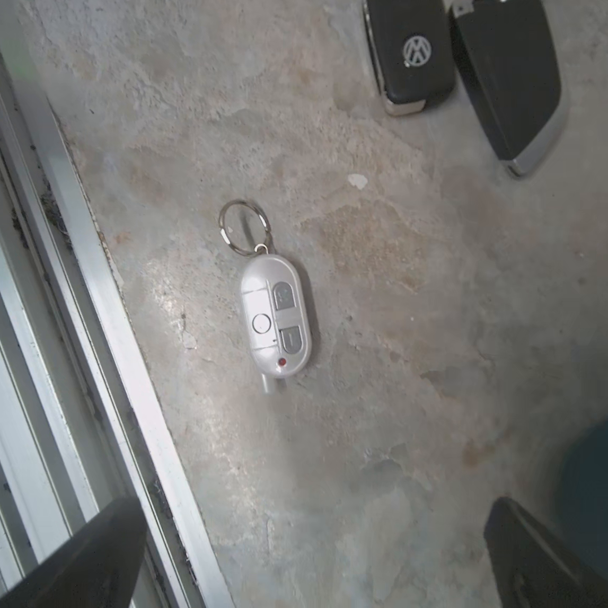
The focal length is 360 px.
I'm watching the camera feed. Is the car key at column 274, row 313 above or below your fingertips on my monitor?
above
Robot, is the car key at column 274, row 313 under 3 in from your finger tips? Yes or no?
no
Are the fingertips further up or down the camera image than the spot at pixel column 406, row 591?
up
